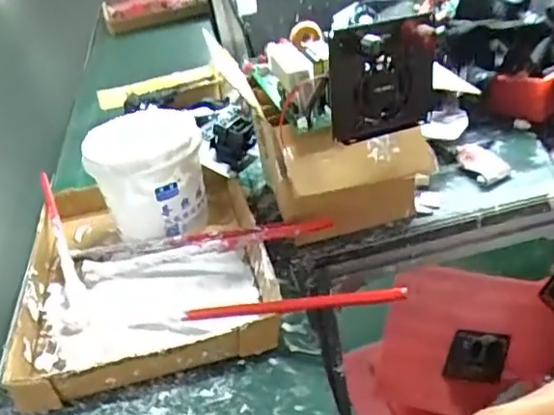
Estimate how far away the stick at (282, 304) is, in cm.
49.8
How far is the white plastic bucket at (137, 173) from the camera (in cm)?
67.4
